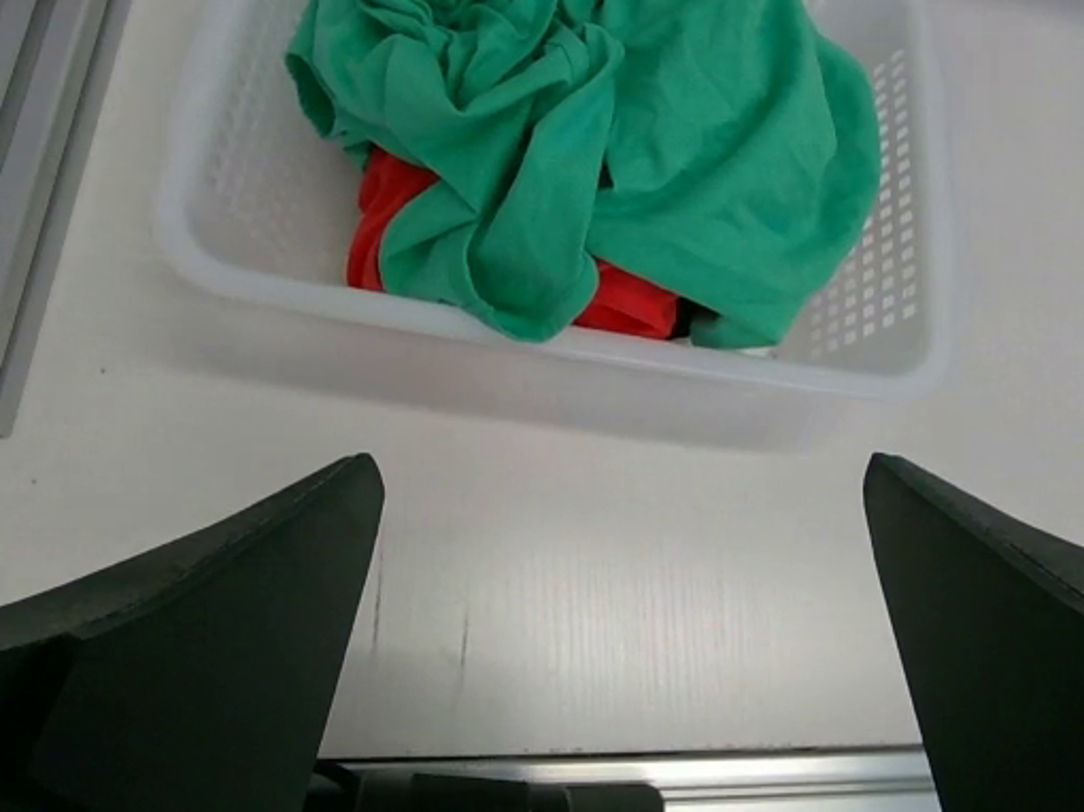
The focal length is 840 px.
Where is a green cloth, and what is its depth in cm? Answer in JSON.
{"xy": [570, 28], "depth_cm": 33.0}
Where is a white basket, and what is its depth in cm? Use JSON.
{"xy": [258, 217], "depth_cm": 39.2}
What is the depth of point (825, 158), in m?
0.346
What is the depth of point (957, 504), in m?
0.113
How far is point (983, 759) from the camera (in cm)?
9.9
